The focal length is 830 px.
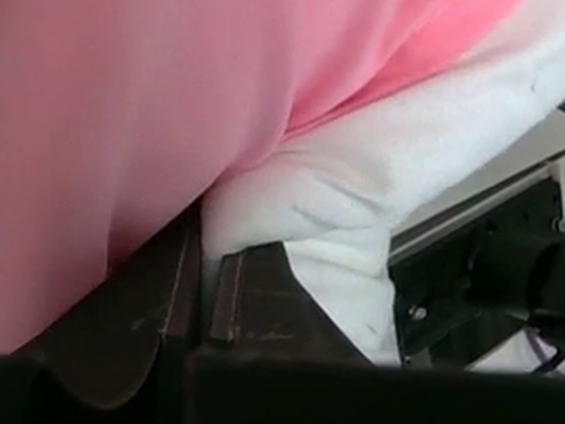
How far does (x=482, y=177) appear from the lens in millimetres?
643

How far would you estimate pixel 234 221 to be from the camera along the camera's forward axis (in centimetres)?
12.1

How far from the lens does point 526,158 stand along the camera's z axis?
26.48 inches

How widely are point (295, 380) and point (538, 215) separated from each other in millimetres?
683

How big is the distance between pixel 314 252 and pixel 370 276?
1.4 cm

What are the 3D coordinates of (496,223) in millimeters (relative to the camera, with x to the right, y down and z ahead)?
(166, 8, 653)

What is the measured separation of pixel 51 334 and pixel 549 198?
652 mm

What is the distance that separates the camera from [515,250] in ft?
2.034

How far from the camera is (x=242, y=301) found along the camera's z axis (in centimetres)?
9.7

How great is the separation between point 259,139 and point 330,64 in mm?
16

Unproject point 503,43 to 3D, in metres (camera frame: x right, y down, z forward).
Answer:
(0.035, -0.027, 0.132)

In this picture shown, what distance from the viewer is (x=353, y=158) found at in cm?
12.7

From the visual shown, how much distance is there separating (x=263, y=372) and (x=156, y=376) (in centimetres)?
4.0

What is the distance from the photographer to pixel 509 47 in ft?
0.434

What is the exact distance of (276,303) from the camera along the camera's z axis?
0.317 ft

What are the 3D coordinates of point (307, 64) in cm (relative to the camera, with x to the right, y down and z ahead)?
(0.4, -2.3, 12.7)

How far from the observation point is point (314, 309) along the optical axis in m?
0.095
